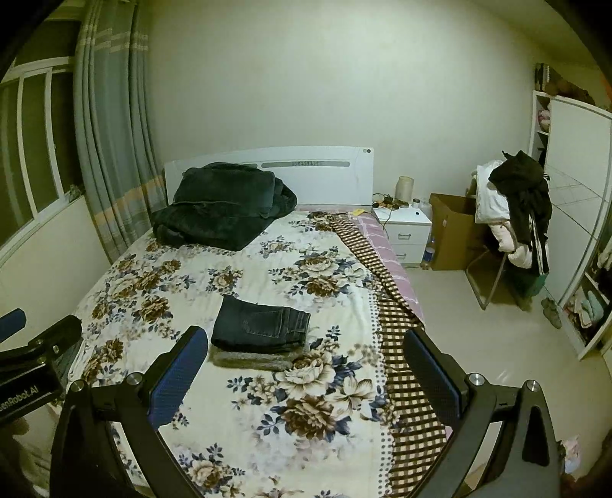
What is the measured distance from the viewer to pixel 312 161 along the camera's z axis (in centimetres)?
169.3

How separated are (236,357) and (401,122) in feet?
6.13

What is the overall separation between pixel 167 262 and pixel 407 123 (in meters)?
1.94

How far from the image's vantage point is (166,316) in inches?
34.21

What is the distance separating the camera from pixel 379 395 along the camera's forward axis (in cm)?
61.9

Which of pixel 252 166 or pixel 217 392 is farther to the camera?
pixel 252 166

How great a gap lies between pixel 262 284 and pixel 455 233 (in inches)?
59.05

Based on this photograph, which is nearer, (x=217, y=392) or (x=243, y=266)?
(x=217, y=392)

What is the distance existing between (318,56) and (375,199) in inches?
49.36

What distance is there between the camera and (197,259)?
119.9cm

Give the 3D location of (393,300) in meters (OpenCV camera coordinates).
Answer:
(0.367, 0.174, 0.937)

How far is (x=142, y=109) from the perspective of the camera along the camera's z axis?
129.9cm

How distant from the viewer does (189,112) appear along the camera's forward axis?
1504 mm

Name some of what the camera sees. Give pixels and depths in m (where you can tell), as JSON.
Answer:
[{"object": "white nightstand", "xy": [405, 230], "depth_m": 1.659}, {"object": "checked cover", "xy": [401, 364]}]

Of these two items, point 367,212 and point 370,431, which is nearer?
point 370,431

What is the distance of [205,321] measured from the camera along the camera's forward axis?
868 millimetres

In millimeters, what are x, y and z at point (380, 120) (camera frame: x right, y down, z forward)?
(564, -1056, 1518)

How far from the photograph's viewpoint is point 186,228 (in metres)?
1.25
